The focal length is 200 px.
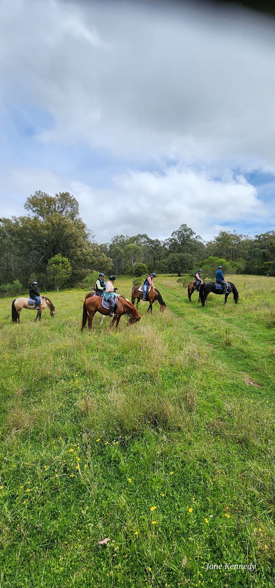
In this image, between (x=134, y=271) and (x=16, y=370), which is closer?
(x=16, y=370)

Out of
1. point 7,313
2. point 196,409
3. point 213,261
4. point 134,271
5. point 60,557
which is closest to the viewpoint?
point 60,557

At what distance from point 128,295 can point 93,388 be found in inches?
665

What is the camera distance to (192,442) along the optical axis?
286 cm

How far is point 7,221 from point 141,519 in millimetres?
44451

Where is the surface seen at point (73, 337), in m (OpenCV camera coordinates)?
(-2.19, 1.50, 6.95)

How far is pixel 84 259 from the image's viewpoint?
129 feet

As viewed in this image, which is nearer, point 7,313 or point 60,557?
point 60,557

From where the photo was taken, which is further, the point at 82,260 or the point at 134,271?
the point at 134,271

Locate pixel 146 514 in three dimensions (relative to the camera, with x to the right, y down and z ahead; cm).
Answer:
(9, 227, 207)

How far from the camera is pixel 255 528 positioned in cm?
193

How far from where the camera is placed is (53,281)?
3628 centimetres

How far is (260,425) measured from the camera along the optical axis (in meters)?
3.11

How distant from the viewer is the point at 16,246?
37594 mm

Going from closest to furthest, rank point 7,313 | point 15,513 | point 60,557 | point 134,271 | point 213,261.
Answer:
point 60,557, point 15,513, point 7,313, point 213,261, point 134,271

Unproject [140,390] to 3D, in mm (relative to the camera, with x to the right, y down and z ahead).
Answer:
(55, 1838, 3844)

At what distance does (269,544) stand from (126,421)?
1.94 m

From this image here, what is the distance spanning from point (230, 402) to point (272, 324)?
585 cm

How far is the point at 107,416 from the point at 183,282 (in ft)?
73.4

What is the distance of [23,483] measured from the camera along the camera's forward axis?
8.05ft

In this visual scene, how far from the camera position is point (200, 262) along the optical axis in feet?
145

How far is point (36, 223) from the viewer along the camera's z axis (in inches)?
1331

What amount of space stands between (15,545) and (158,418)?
6.80 ft
